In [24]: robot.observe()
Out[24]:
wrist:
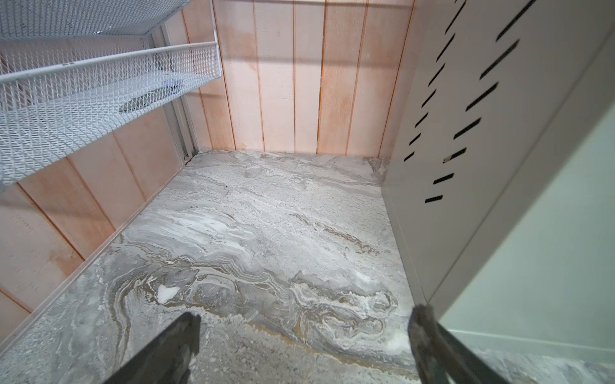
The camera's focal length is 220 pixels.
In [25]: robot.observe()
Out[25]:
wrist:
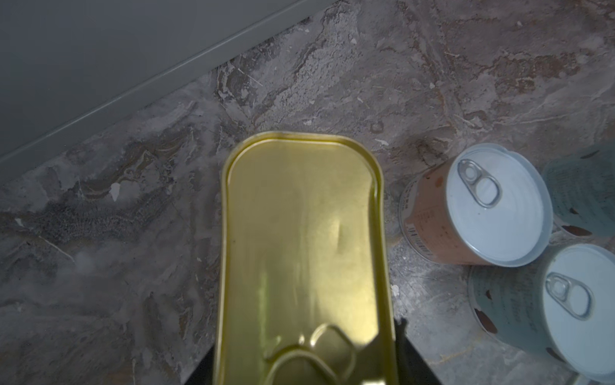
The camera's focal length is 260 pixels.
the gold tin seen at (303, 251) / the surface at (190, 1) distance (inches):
6.7
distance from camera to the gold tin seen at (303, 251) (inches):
3.1
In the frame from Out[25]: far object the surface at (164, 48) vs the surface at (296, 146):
surface at (164, 48)
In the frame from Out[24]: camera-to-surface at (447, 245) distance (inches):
6.4
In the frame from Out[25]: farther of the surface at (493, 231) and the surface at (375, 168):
surface at (493, 231)
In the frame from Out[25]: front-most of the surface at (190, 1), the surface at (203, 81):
surface at (190, 1)
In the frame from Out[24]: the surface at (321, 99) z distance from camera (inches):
16.6
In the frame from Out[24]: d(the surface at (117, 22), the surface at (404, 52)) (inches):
16.5
